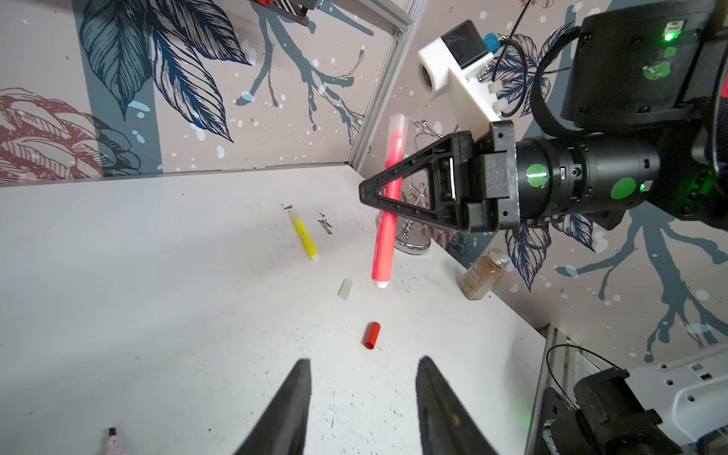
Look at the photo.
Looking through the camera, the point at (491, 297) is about 62.5 centimetres away.
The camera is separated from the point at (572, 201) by 18.0 centimetres.
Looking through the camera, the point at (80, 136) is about 41.4 centimetres away.
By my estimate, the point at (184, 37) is 43.8 centimetres from the camera.
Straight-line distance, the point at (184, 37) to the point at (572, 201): 59.3 centimetres.
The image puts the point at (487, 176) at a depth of 15.9 centimetres.
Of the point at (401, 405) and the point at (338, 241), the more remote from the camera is the point at (338, 241).
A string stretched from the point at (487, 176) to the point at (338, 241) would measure 41.9 centimetres.
